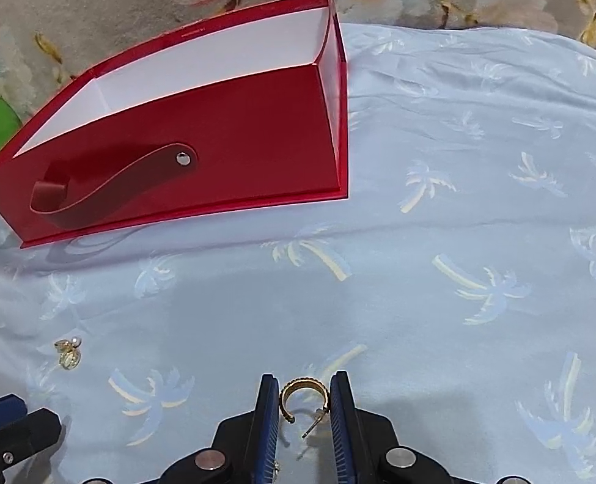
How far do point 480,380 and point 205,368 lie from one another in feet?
0.40

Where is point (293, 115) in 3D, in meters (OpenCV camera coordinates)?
(-0.003, -0.073, 0.208)

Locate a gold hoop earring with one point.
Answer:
[288, 403]

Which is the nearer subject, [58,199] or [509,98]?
[58,199]

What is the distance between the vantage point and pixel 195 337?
7.13 inches

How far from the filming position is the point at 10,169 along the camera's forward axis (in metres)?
0.24

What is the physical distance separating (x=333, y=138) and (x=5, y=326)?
0.27 m

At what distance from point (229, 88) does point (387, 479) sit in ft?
0.65

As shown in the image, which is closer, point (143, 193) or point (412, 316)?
point (412, 316)

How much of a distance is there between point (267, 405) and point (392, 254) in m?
0.12

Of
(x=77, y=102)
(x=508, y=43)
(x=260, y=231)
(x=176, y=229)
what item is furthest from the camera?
(x=77, y=102)

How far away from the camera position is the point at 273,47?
400 millimetres

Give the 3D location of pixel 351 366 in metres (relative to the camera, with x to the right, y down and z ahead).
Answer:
(0.023, 0.052, 0.152)

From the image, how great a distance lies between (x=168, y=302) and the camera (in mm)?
204

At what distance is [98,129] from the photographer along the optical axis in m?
0.22

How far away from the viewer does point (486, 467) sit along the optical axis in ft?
0.35

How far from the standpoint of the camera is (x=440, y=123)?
1.004 feet

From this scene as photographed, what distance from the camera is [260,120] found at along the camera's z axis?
21.2 centimetres
